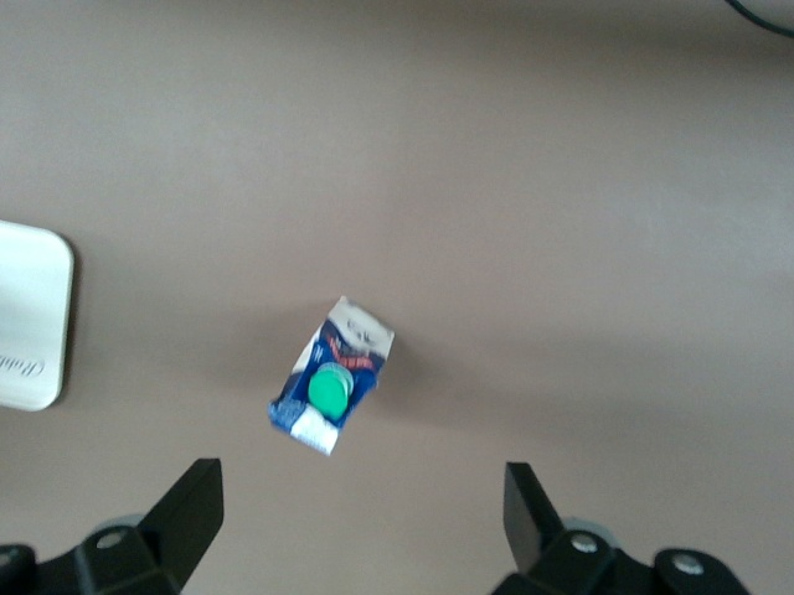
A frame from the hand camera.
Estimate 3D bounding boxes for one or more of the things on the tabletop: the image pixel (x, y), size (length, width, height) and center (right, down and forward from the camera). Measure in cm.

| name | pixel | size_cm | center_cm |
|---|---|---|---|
| blue and white carton | [350, 336] | [7.6, 6.9, 19.5] | [-5.5, 6.0, 45.9] |

